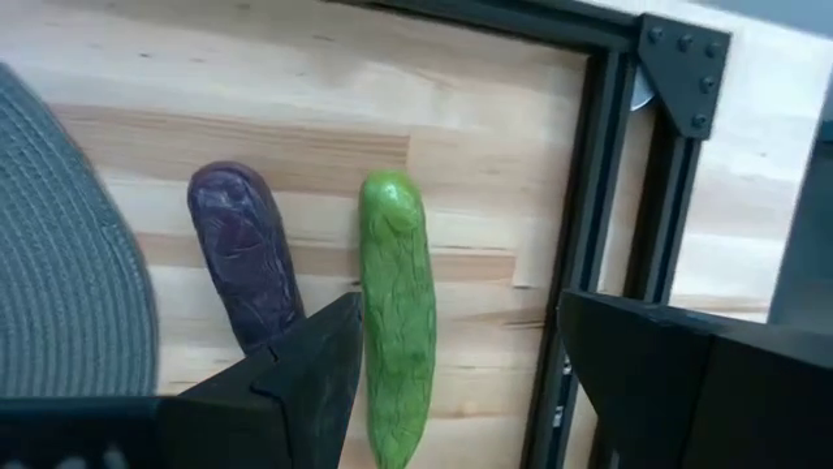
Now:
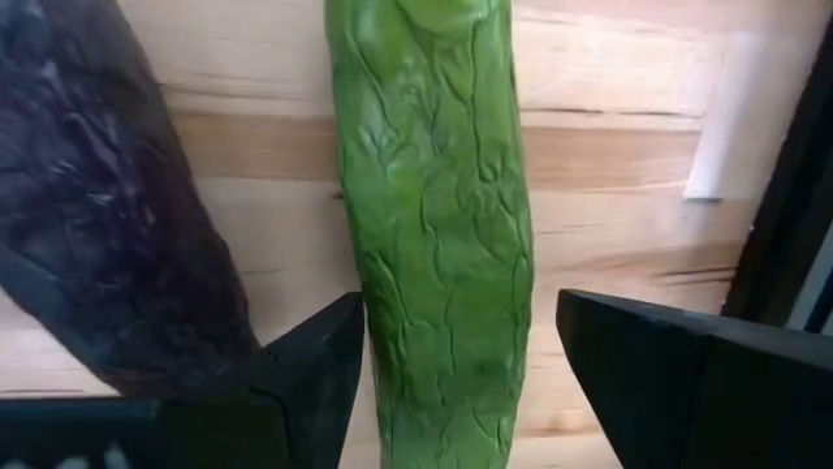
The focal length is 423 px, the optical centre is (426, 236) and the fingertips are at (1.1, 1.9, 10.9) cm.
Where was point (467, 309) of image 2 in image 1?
[409, 330]
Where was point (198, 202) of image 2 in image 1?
[296, 285]
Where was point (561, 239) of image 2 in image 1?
[457, 304]
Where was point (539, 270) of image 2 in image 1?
[443, 318]
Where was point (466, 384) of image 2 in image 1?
[409, 363]
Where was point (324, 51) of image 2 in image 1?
[350, 223]
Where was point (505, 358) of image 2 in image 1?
[425, 352]
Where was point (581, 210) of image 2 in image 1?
[465, 291]
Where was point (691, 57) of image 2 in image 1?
[507, 226]
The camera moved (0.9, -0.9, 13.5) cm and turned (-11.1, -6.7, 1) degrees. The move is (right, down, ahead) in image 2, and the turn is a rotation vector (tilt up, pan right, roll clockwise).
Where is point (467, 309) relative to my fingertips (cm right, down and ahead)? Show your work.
In image 1: (409, 330)
Lens distortion: small
Without the rotation = (409, 330) rotated by (11.1, 6.7, -1) degrees = (459, 246)
Disparity in y = 246 - 309 = -63 px
Pixels from centre = 246 - 236 = 10 px
Depth = (focal length × move down - pixels from centre × move ahead) / disparity = (423 × (-0.9) - 10 × 13.5) / (-63) = (-380.7 - 135) / (-63) = -515.7 / (-63) = 8.2 cm
Right of the camera = (x - centre x) × depth / focal length = (467 - 426) × 8.2 / 423 = 0.8 cm
Down from the camera = (y - centre y) × depth / focal length = (309 - 236) × 8.2 / 423 = 1.4 cm
Offset = (right, down, depth) - fingertips = (0.8, 1.4, 8.2) - (1.1, 1.9, 10.9) = (-0.3, -0.5, -2.7) cm
Between the fingers? maybe
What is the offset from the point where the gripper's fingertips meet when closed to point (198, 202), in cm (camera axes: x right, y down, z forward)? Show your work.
In image 1: (296, 285)
Lens distortion: small
Without the rotation = (296, 285) rotated by (11.1, 6.7, -1) degrees = (349, 204)
Disparity in x = 349 - 198 = 151 px
Pixels from centre = 349 - 426 = -77 px
Depth = (focal length × move right - pixels from centre × move ahead) / disparity = (423 × 0.9 - (-77) × 13.5) / 151 = (380.7 - (-1039.5)) / 151 = 1420.2 / 151 = 9.4 cm
Right of the camera = (x - centre x) × depth / focal length = (198 - 426) × 9.4 / 423 = -5.1 cm
Down from the camera = (y - centre y) × depth / focal length = (202 - 236) × 9.4 / 423 = -0.8 cm
Offset = (right, down, depth) - fingertips = (-5.1, -0.8, 9.4) - (1.1, 1.9, 10.9) = (-6.2, -2.7, -1.5) cm
Between the fingers? no
